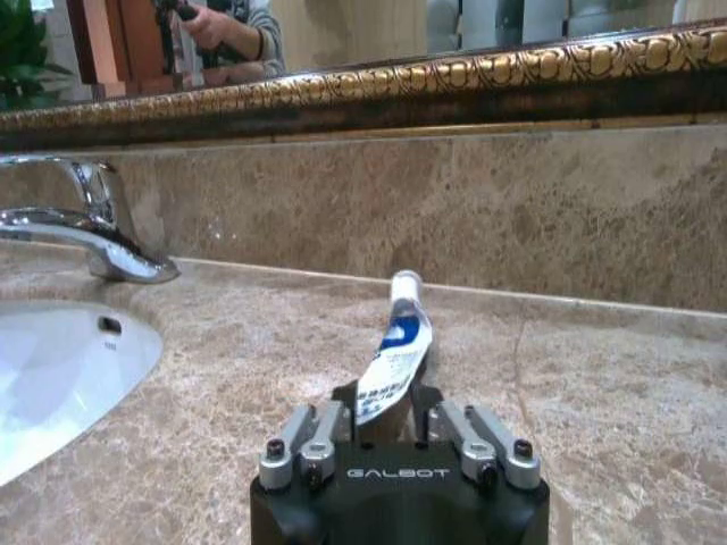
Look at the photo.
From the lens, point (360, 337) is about 0.331 m away.
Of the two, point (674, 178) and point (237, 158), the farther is point (237, 158).
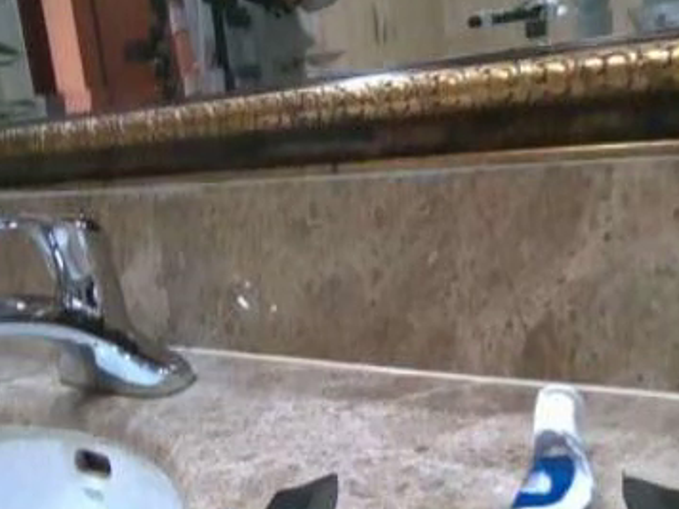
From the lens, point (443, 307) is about 0.480 m away.
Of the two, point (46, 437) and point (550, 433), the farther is point (46, 437).
